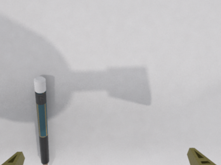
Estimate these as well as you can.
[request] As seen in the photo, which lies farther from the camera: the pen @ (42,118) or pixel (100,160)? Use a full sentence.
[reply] Of the pen @ (42,118) and pixel (100,160), the more remote from the camera is pixel (100,160).
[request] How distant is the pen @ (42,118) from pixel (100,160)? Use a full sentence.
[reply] Measured in 3D, the distance from pixel (100,160) to the pen @ (42,118) is 7.7 cm.
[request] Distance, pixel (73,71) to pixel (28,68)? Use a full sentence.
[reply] The distance of pixel (73,71) from pixel (28,68) is about 2.9 cm.
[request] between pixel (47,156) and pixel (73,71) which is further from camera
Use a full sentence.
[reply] For pixel (47,156) versus pixel (73,71), the deeper object is pixel (47,156).
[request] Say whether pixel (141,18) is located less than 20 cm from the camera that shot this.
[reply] yes
